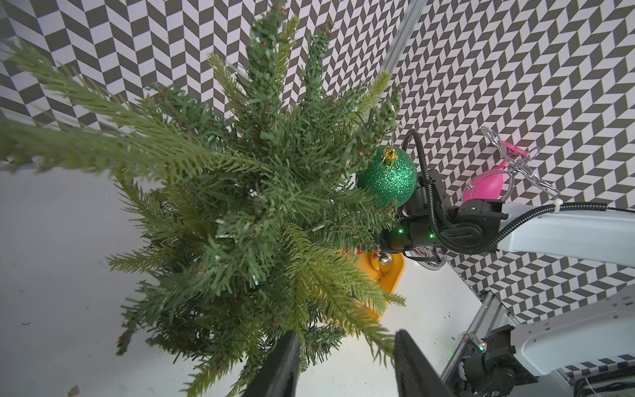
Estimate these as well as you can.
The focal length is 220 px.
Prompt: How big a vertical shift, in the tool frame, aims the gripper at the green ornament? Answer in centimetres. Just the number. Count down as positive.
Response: -2.5

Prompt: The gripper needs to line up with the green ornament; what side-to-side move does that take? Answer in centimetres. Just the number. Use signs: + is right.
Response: 4.8

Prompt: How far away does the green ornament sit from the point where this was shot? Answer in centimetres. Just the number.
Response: 19.1

